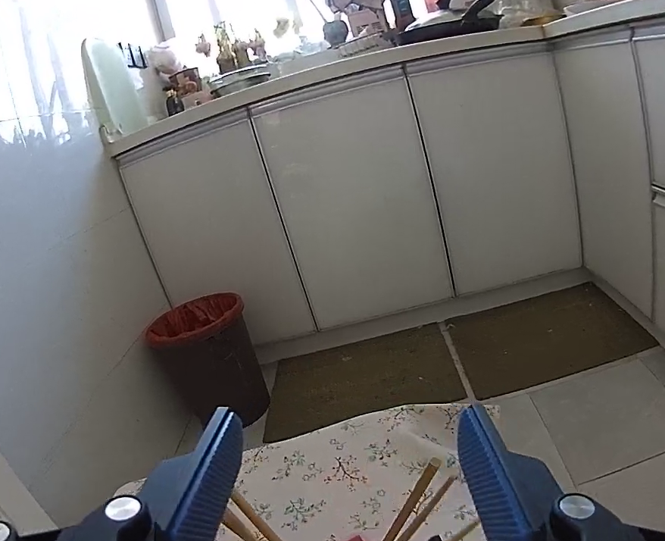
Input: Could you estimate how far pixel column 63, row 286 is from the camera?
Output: 0.84 m.
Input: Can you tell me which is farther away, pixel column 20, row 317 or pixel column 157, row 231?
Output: Pixel column 157, row 231.
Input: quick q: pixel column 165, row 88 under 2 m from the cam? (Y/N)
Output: Y.
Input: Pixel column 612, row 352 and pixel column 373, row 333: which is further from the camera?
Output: Pixel column 373, row 333.
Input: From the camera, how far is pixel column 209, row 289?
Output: 1.27 m.
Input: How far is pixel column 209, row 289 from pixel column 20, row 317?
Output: 0.62 m.
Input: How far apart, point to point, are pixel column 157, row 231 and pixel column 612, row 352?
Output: 1.20 m.
